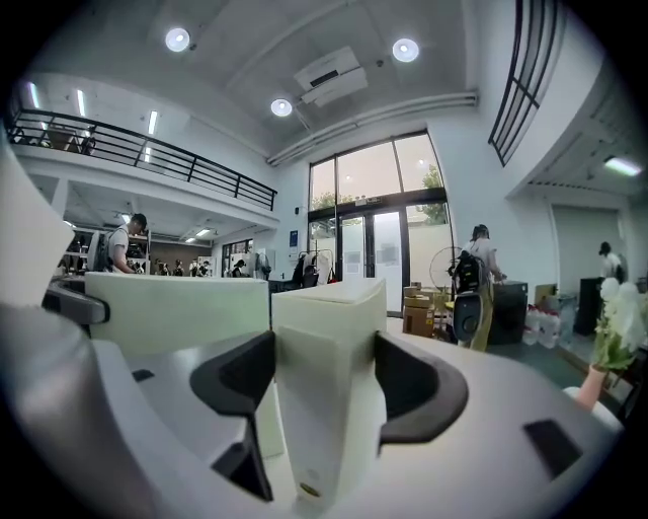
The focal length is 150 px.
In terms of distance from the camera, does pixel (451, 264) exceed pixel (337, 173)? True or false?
False

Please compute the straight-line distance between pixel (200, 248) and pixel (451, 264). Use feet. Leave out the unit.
31

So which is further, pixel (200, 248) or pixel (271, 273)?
pixel (200, 248)

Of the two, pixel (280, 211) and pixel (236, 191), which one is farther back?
pixel (280, 211)

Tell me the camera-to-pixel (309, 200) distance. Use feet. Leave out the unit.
15

